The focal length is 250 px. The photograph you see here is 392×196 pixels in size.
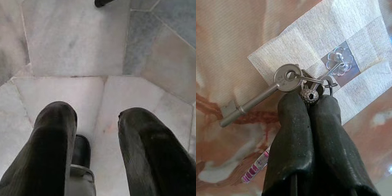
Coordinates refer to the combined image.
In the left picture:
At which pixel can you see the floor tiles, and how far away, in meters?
(175, 38), 0.667 meters

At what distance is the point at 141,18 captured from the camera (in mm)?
664

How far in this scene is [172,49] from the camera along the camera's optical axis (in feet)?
2.19

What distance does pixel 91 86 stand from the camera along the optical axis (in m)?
0.65

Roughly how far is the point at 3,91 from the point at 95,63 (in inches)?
9.96

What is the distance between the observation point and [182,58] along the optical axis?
2.189 ft

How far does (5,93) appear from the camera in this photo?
2.110 feet

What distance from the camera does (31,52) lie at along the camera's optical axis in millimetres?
651

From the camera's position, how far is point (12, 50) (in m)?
0.65

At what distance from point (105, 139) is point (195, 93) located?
0.867 ft

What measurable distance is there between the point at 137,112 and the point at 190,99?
2.011 ft

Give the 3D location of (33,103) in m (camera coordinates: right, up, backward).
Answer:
(-0.170, -0.014, -0.645)

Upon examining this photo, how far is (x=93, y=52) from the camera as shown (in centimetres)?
65.7

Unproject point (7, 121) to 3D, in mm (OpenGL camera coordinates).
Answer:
(-240, -61, -640)

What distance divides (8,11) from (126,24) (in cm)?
31.5
